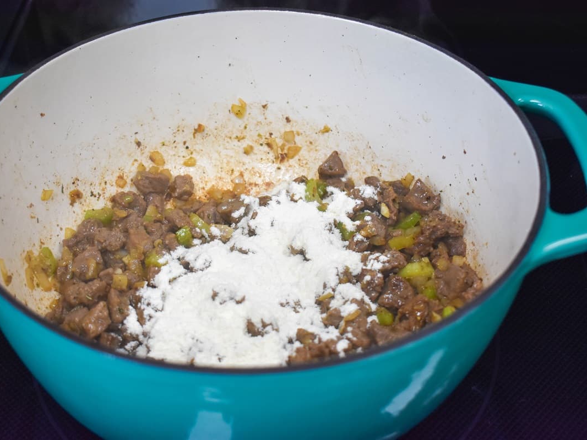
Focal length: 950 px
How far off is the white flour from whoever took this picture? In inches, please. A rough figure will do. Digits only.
18
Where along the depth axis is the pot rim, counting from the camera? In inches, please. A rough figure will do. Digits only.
14
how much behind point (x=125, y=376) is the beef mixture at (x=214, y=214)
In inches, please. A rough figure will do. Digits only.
7
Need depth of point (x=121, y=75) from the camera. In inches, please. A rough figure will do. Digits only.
20
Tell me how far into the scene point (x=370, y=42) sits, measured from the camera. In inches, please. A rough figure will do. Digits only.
20
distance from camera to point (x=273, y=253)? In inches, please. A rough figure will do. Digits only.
19
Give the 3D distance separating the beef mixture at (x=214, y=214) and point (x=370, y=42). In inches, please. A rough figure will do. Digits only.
5
